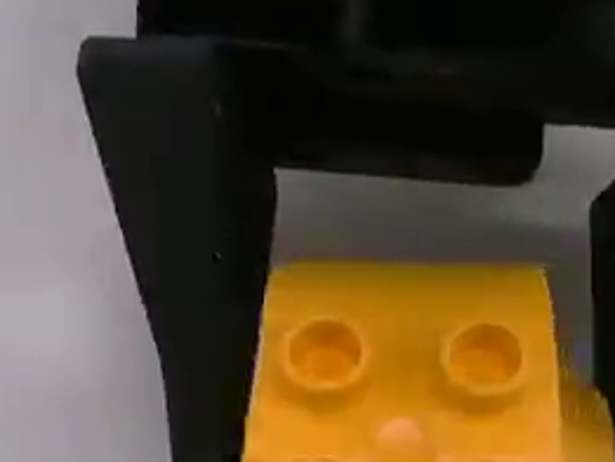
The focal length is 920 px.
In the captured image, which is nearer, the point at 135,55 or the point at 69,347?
the point at 135,55

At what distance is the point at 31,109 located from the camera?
0.740 ft

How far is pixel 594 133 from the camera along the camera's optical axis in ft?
0.702

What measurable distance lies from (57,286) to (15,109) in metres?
0.054

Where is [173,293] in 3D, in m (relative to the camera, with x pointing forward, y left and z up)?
(0.129, 0.018, -0.009)

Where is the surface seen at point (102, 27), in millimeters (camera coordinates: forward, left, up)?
(243, 52, 52)

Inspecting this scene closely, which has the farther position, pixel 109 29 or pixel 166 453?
pixel 109 29

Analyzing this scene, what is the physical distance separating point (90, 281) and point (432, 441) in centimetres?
12.0

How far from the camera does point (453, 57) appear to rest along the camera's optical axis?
0.121 metres

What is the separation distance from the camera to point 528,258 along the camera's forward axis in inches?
7.61

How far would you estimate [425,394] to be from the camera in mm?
92

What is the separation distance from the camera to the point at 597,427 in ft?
0.387

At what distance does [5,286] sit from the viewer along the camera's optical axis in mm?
195

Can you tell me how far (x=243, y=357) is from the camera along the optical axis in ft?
0.433

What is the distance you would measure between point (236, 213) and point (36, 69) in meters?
0.126

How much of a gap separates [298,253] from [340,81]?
2.67 inches

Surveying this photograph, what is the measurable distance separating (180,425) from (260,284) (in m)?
0.023

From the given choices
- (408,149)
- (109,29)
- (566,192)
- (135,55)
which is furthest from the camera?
(109,29)

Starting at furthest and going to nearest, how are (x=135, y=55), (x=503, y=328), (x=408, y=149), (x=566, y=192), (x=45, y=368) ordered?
1. (x=566, y=192)
2. (x=45, y=368)
3. (x=408, y=149)
4. (x=135, y=55)
5. (x=503, y=328)

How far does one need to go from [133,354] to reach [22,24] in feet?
0.347

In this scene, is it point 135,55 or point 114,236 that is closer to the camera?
point 135,55

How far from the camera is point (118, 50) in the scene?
4.84 inches

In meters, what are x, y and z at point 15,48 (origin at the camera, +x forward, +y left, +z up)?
(0.239, 0.073, 0.046)
